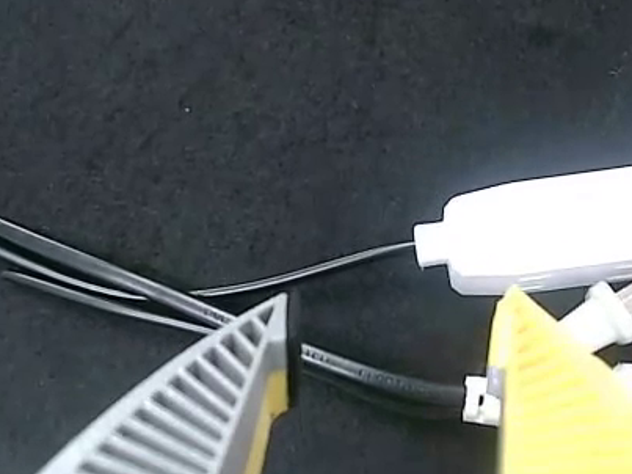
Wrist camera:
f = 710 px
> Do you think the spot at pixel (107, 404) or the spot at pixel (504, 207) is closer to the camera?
The spot at pixel (504, 207).
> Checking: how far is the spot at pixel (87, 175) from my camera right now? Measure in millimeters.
193 mm.
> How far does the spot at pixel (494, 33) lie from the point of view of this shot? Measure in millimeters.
194 mm.
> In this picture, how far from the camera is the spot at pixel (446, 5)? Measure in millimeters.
197 mm.
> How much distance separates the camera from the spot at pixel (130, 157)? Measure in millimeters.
193 mm.
